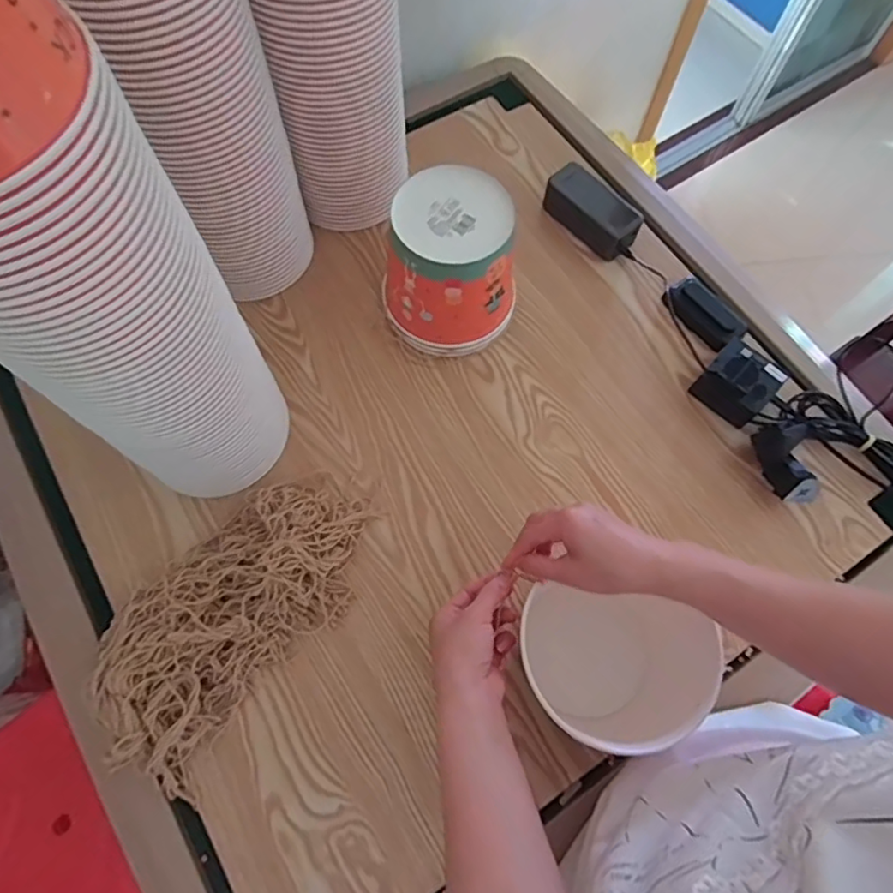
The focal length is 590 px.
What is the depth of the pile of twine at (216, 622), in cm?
57.9
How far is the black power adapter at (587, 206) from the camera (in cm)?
77.7
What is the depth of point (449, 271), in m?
0.604
